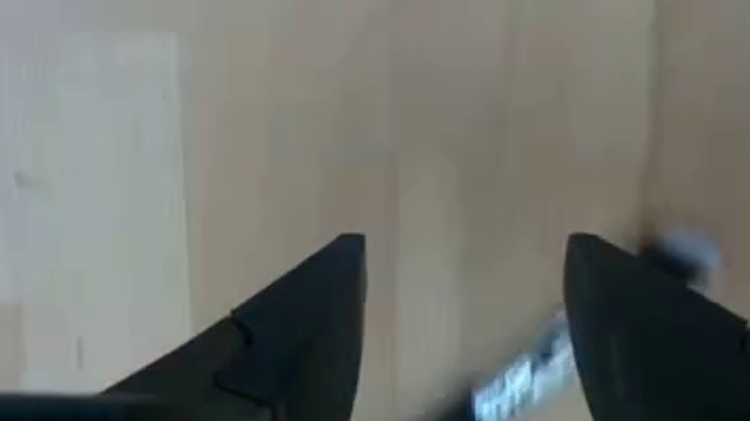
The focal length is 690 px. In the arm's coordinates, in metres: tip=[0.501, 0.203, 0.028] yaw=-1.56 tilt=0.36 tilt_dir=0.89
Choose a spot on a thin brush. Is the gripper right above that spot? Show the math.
Thin brush: pixel (516, 388)
Spot straight below the gripper: (486, 243)
Offset right in the picture ≈ 0.006 m
Offset up in the picture ≈ -0.028 m
Picture right, in the arm's axes = (cos(yaw), sin(yaw)) = (cos(-1.56), sin(-1.56)) = (0.011, -1.000)
Picture up, in the arm's axes = (-sin(yaw), cos(yaw)) = (1.000, 0.011)
Move = offset right × picture right + offset up × picture up = 0.006 × (0.011, -1.000) + (-0.028) × (1.000, 0.011) = (-0.028, -0.006) m
New position = tip + move = (0.501, 0.203) + (-0.028, -0.006) = (0.473, 0.197) m
Distance to move = √((-0.028)² + (-0.006)²) = 0.029 m
Lined up (within 0.02 m)? 0.029 ≥ 0.02, so no
